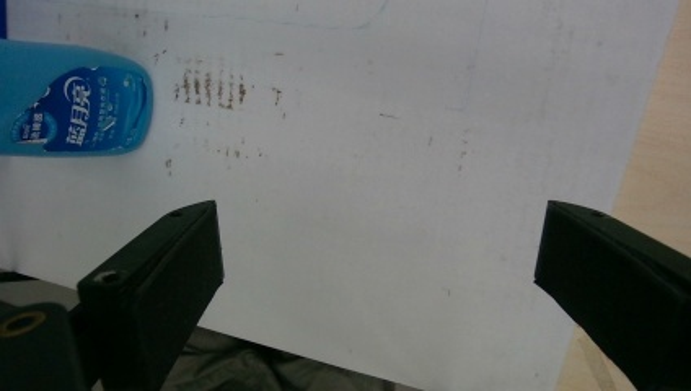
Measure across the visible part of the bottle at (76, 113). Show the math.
Physical span ≈ 8.1 cm
Edges: (76, 48), (76, 155)
Span in pixels = 155 - 48 = 107 px
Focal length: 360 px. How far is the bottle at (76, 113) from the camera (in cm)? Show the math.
Distance = focal length * physical span / span in pixels = 360 * 8.1 / 107 = 27.3 cm
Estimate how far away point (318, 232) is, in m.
0.319
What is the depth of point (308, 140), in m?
0.308
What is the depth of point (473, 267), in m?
0.295
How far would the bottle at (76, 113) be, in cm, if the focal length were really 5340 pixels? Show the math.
Distance = focal length * physical span / span in pixels = 5340 * 8.1 / 107 = 404.2 cm
